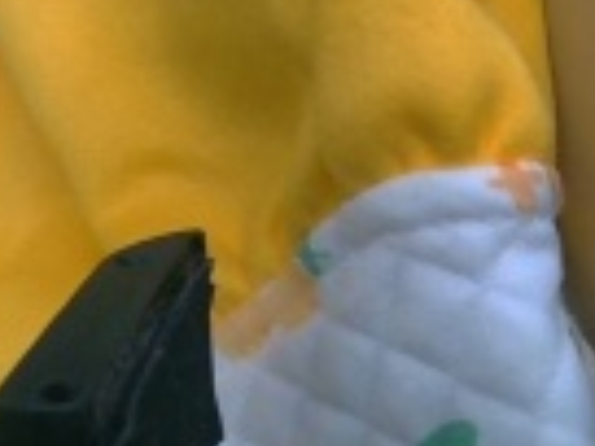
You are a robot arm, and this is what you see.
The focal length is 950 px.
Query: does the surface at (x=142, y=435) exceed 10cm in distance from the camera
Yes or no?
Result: No.
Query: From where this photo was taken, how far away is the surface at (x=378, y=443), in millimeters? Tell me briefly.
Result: Measured from the camera, the surface at (x=378, y=443) is 119mm away.
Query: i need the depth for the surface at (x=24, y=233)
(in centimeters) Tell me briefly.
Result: The depth of the surface at (x=24, y=233) is 16.7cm.
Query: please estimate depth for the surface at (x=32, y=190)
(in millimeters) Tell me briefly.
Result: The distance between the lens and the surface at (x=32, y=190) is 168mm.
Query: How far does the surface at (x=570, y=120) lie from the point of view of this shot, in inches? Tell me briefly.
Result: The camera is separated from the surface at (x=570, y=120) by 6.2in.
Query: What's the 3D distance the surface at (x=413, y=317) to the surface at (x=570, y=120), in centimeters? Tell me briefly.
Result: A straight line from the surface at (x=413, y=317) to the surface at (x=570, y=120) would be 6.4cm long.
